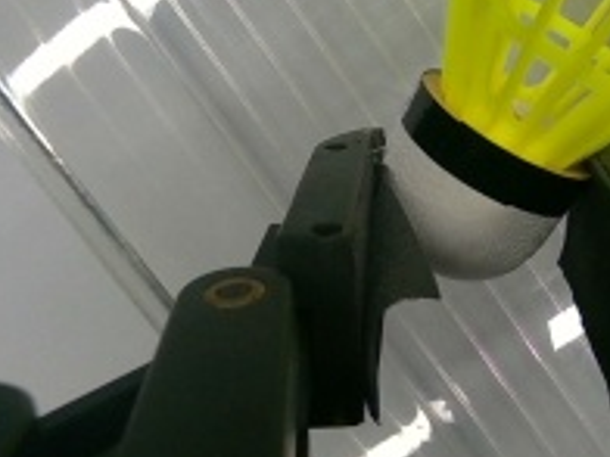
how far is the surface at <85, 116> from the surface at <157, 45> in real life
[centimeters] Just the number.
2.2

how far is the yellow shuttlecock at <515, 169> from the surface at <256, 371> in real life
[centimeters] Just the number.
4.7

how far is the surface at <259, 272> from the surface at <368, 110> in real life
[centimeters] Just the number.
7.4

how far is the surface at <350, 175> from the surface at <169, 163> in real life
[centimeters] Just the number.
6.9

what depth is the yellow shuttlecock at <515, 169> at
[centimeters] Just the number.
9.1

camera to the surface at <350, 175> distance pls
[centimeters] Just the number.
9.7

